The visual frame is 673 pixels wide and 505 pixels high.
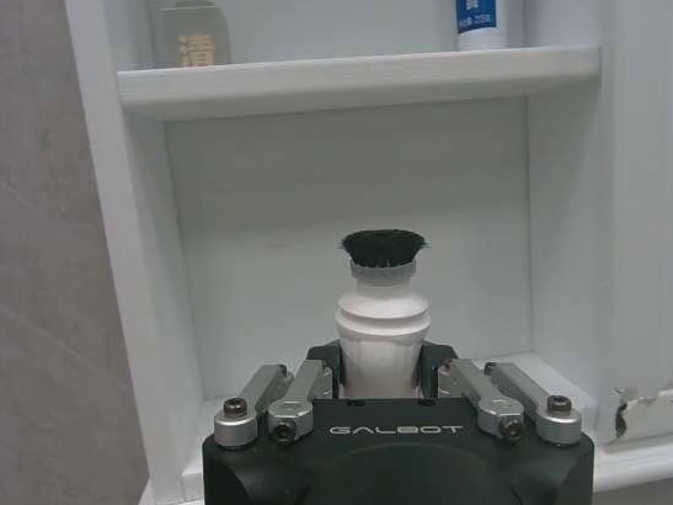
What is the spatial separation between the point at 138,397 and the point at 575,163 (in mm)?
302

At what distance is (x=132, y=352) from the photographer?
0.27m

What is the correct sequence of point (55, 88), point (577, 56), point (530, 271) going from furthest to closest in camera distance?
point (530, 271) → point (55, 88) → point (577, 56)

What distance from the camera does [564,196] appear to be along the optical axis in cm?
32.8

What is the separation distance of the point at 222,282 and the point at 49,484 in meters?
0.21

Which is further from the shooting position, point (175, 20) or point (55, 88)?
point (55, 88)

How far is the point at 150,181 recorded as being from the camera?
0.950 feet

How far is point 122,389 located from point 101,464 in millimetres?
64

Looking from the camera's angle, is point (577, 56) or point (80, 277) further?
point (80, 277)

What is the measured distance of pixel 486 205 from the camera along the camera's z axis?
1.226 ft

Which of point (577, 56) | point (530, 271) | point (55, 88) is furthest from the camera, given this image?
point (530, 271)

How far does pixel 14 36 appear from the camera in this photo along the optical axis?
324 millimetres

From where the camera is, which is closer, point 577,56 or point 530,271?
point 577,56

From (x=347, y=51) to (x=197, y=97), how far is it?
135 millimetres

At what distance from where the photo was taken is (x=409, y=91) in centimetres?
28.1

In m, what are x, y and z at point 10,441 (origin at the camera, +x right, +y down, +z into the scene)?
(-0.247, 0.143, 0.375)

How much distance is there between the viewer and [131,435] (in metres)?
0.38

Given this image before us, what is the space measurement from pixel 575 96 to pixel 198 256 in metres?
0.28

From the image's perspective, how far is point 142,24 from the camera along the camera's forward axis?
30.3 cm

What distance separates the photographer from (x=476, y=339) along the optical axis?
39.3 centimetres

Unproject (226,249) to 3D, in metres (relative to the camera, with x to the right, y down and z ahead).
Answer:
(-0.080, -0.002, 0.358)

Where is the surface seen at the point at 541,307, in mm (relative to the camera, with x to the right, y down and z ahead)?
(162, 43, 376)

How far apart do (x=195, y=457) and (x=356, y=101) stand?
0.795 feet
